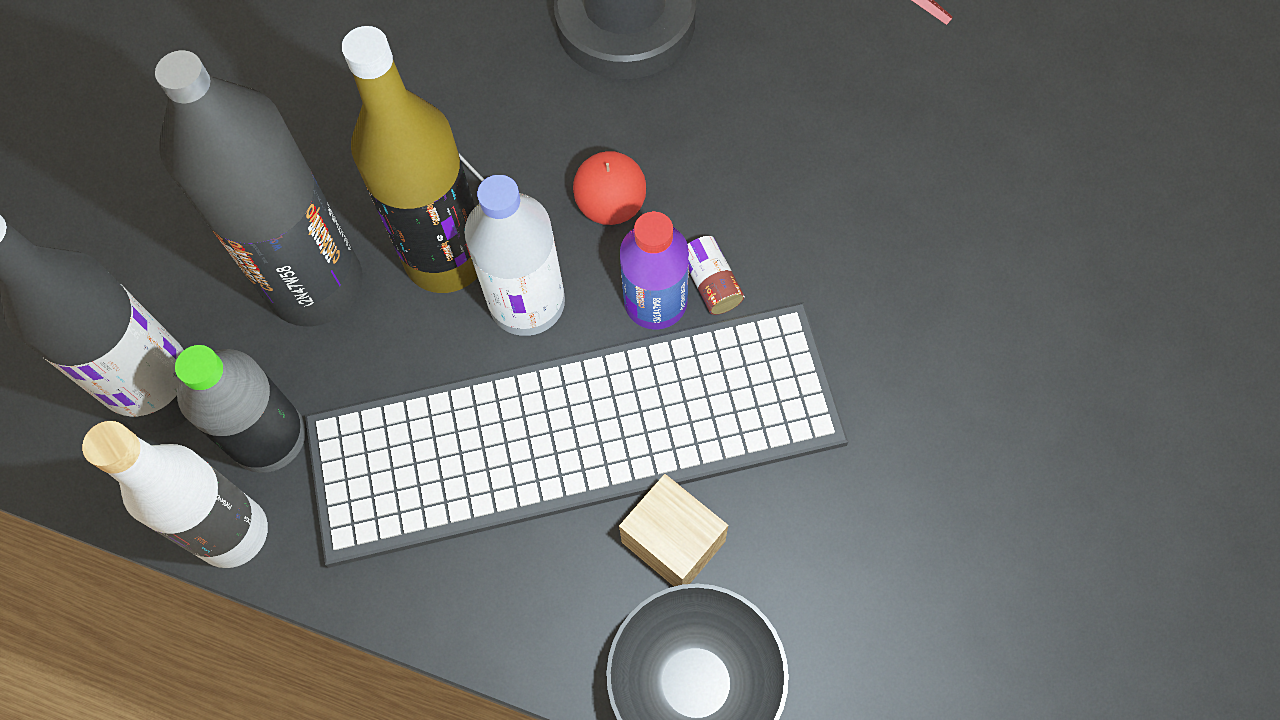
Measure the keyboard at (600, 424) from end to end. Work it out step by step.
Physical size ≈ 43.3 cm
Endpoints: (315, 491), (825, 372)
Apparent size = √((825 − 315)² + (491 − 372)²) = 524 px
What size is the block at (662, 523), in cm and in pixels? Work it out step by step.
Physical size ≈ 6.9 cm
Endpoints: (639, 503), (707, 561)
Apparent size = √((707 − 639)² + (561 − 503)²) = 89 px
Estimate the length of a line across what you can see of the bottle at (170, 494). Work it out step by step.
Physical size ≈ 5.8 cm
Endpoints: (151, 527), (196, 454)
Apparent size = √((196 − 151)² + (527 − 454)²) = 86 px
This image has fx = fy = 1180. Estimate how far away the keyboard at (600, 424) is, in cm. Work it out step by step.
Distance from the camera = focal length × physical size ÷ apparent size = 1180 × 43.3 ÷ 524 = 97.5 cm
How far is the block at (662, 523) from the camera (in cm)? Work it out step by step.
Distance from the camera = focal length × physical size ÷ apparent size = 1180 × 6.9 ÷ 89 = 91.5 cm
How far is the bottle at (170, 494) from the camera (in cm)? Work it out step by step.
Distance from the camera = focal length × physical size ÷ apparent size = 1180 × 5.8 ÷ 86 = 79.6 cm
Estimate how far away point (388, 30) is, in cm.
115.3
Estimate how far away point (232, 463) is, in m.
0.989
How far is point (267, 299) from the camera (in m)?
0.999
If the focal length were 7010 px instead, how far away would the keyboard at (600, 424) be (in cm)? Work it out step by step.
Distance from the camera = focal length × physical size ÷ apparent size = 7010 × 43.3 ÷ 524 = 579.3 cm
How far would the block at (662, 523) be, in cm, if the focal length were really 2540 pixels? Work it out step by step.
Distance from the camera = focal length × physical size ÷ apparent size = 2540 × 6.9 ÷ 89 = 196.9 cm
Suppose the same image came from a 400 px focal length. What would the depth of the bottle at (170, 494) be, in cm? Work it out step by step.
Distance from the camera = focal length × physical size ÷ apparent size = 400 × 5.8 ÷ 86 = 27.0 cm
